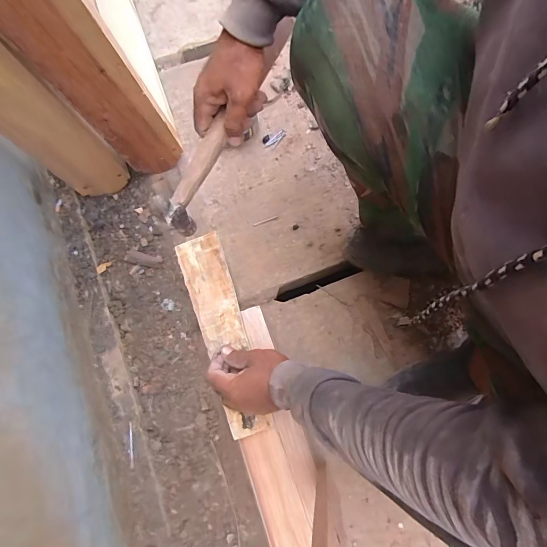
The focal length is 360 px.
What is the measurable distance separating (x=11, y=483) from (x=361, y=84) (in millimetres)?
537

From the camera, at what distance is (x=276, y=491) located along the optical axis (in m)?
0.56

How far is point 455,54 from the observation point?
0.34m

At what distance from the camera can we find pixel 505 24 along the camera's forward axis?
22.3 cm

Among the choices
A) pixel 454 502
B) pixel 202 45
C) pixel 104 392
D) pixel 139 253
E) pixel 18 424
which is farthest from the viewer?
pixel 202 45

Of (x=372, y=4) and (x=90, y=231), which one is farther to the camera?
(x=90, y=231)

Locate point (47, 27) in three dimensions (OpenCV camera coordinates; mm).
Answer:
(-265, -288, 425)

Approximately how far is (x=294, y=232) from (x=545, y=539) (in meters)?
0.58

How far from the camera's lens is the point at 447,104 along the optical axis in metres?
0.35

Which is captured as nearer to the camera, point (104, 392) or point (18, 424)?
point (18, 424)

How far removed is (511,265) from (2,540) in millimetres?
486

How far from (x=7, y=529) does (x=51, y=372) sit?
0.21m

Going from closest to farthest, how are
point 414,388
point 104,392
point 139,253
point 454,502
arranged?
point 454,502 < point 414,388 < point 104,392 < point 139,253

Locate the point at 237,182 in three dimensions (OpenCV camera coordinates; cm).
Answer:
(-7.6, -18.8, 75.2)

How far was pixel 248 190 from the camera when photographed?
745 mm

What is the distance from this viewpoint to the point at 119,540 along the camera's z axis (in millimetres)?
538

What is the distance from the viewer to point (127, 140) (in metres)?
0.64

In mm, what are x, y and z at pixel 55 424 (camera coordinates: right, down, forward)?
(-290, 200, 481)

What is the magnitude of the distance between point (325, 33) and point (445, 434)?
37.3cm

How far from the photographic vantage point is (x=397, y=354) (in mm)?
660

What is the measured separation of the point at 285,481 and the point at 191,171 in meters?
0.48

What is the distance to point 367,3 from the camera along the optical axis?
339 millimetres

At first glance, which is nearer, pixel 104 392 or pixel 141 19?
pixel 104 392
